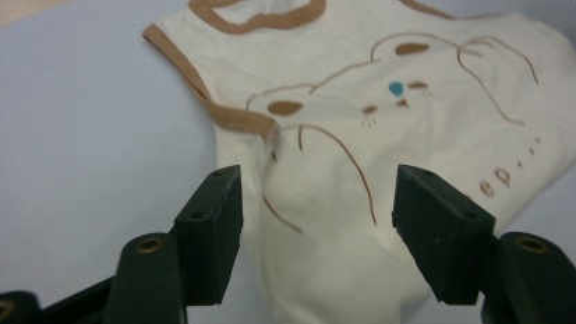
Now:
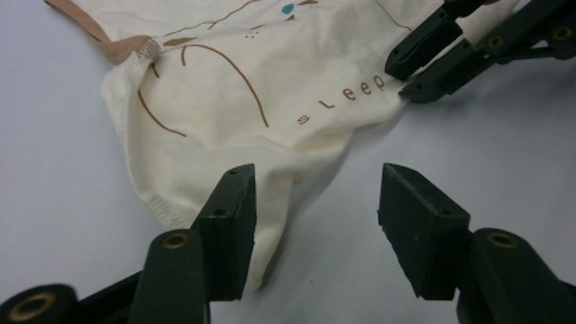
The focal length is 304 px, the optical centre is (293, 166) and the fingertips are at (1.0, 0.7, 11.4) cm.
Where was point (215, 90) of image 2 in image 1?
[330, 181]
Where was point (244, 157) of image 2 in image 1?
[353, 258]
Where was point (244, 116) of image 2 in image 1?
[355, 212]
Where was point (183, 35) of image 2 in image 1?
[283, 97]
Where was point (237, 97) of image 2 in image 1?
[350, 190]
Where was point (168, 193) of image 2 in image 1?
[286, 299]
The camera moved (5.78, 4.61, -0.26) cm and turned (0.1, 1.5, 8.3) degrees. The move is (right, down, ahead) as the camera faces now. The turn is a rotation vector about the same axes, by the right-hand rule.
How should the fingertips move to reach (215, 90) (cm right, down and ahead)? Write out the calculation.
Same point in image 1: (330, 181)
Lens distortion: small
Without the rotation = (330, 181) rotated by (-0.1, -1.5, -8.3) degrees = (324, 177)
Disparity in x = 324 - 215 = 109 px
Pixels from centre = 324 - 293 = 31 px
Depth = (focal length × move right - pixels from centre × move ahead) / disparity = (304 × 5.78 - 31 × (-0.26)) / 109 = (1757.12 - (-8.06)) / 109 = 1765.18 / 109 = 16.2 cm
Right of the camera = (x - centre x) × depth / focal length = (215 - 293) × 16.2 / 304 = -4.2 cm
Down from the camera = (y - centre y) × depth / focal length = (90 - 166) × 16.2 / 304 = -4.0 cm
Offset = (right, down, depth) - fingertips = (-4.2, -4.0, 16.2) - (1.0, 0.7, 11.4) = (-5.2, -4.7, 4.8) cm
Would closing now pinch that exact spot? no
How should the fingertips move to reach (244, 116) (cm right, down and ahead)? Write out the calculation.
Same point in image 1: (355, 212)
Lens distortion: small
Without the rotation = (355, 212) rotated by (-0.1, -1.5, -8.3) degrees = (353, 203)
Disparity in x = 353 - 244 = 109 px
Pixels from centre = 353 - 293 = 60 px
Depth = (focal length × move right - pixels from centre × move ahead) / disparity = (304 × 5.78 - 60 × (-0.26)) / 109 = (1757.12 - (-15.6)) / 109 = 1772.72 / 109 = 16.3 cm
Right of the camera = (x - centre x) × depth / focal length = (244 - 293) × 16.3 / 304 = -2.6 cm
Down from the camera = (y - centre y) × depth / focal length = (116 - 166) × 16.3 / 304 = -2.7 cm
Offset = (right, down, depth) - fingertips = (-2.6, -2.7, 16.3) - (1.0, 0.7, 11.4) = (-3.6, -3.4, 4.9) cm
Would closing now pinch that exact spot? no
